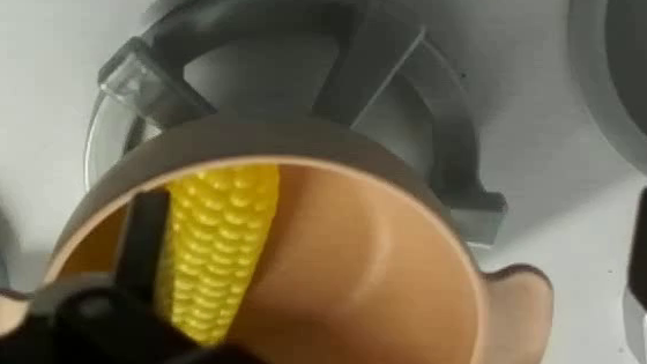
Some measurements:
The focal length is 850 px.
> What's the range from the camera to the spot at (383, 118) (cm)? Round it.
approximately 27 centimetres
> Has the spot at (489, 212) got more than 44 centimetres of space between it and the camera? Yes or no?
no
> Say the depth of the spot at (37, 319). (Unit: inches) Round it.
approximately 5 inches
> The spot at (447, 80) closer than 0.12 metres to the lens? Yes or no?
no
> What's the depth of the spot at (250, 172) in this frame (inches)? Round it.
approximately 9 inches
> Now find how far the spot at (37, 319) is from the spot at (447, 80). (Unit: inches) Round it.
approximately 7 inches
